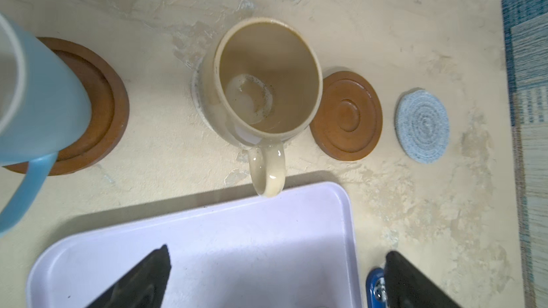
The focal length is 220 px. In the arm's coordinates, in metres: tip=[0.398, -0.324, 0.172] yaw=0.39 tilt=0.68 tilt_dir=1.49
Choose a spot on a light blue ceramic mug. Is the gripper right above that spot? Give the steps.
Light blue ceramic mug: at (50, 83)
Spot straight below the gripper: (224, 208)
Gap right in the picture ≈ -0.110 m
Gap up in the picture ≈ 0.082 m
Picture right, in the arm's axes = (cos(yaw), sin(yaw)) = (cos(0.39), sin(0.39)) = (0.925, 0.380)
Picture up, in the arm's axes = (-sin(yaw), cos(yaw)) = (-0.380, 0.925)
Move = gap right * picture right + gap up * picture up = -0.110 * (0.925, 0.380) + 0.082 * (-0.380, 0.925) = (-0.133, 0.034) m
Target = tip + move = (0.398, -0.324) + (-0.133, 0.034) = (0.265, -0.290) m
Length of the move = sqrt((-0.133)^2 + 0.034^2) = 0.137 m
Lined up (within 0.02 m)? 0.137 >= 0.02, so no
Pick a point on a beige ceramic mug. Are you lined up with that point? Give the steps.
Beige ceramic mug: at (266, 80)
Spot straight below the gripper: (224, 208)
Gap right in the picture ≈ 0.040 m
Gap up in the picture ≈ 0.129 m
Picture right, in the arm's axes = (cos(yaw), sin(yaw)) = (cos(0.39), sin(0.39)) = (0.925, 0.380)
Picture up, in the arm's axes = (-sin(yaw), cos(yaw)) = (-0.380, 0.925)
Move = gap right * picture right + gap up * picture up = 0.040 * (0.925, 0.380) + 0.129 * (-0.380, 0.925) = (-0.012, 0.135) m
Target = tip + move = (0.398, -0.324) + (-0.012, 0.135) = (0.386, -0.189) m
Length of the move = sqrt((-0.012)^2 + 0.135^2) = 0.136 m
Lined up (within 0.02 m)? 0.136 >= 0.02, so no
